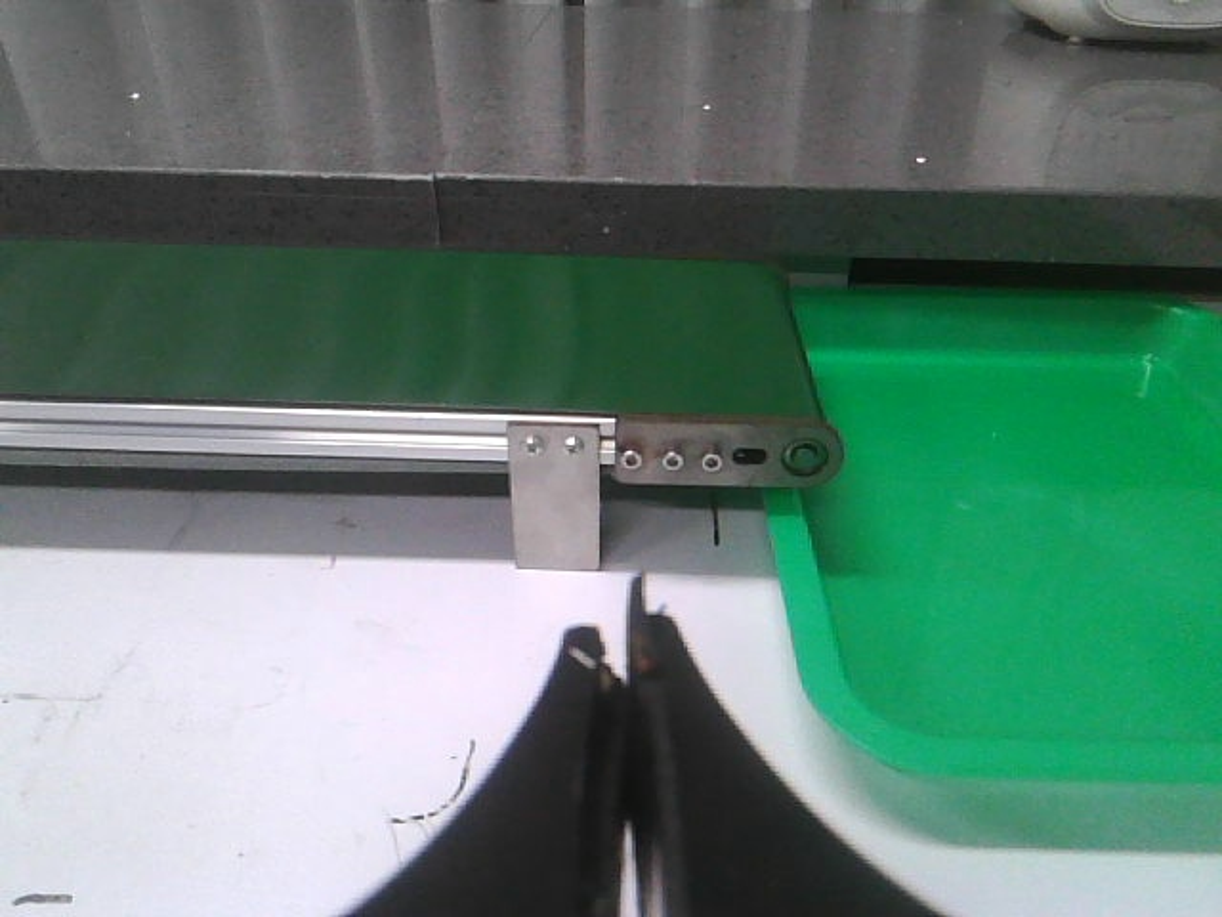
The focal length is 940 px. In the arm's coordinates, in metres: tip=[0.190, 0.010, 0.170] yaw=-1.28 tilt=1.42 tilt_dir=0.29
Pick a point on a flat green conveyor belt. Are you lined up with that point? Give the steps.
Flat green conveyor belt: at (384, 325)
Where the gripper would land if lowered straight down: below the image
Error right in the image ~ -0.097 m
Error up in the image ~ 0.282 m
Image right, in the arm's axes = (cos(yaw), sin(yaw)) = (cos(-1.28), sin(-1.28)) = (0.287, -0.958)
Image up, in the arm's axes = (-sin(yaw), cos(yaw)) = (0.958, 0.287)
Move = error right * image right + error up * image up = -0.097 * (0.287, -0.958) + 0.282 * (0.958, 0.287) = (0.242, 0.174) m
Target = tip + move = (0.190, 0.010) + (0.242, 0.174) = (0.432, 0.184) m
Distance to move = sqrt(0.242**2 + 0.174**2) = 0.298 m
Lined up (within 0.02 m)? 0.298 >= 0.02, so no
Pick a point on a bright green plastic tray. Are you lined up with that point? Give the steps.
Bright green plastic tray: at (1012, 554)
Where the gripper would land if lowered straight down: below the image
Error right in the image ~ 0.159 m
Error up in the image ~ 0.224 m
Image right, in the arm's axes = (cos(yaw), sin(yaw)) = (cos(-1.28), sin(-1.28)) = (0.287, -0.958)
Image up, in the arm's axes = (-sin(yaw), cos(yaw)) = (0.958, 0.287)
Move = error right * image right + error up * image up = 0.159 * (0.287, -0.958) + 0.224 * (0.958, 0.287) = (0.260, -0.088) m
Target = tip + move = (0.190, 0.010) + (0.260, -0.088) = (0.450, -0.078) m
Distance to move = sqrt(0.260**2 + (-0.088)**2) = 0.274 m
Lined up (within 0.02 m)? 0.274 >= 0.02, so no
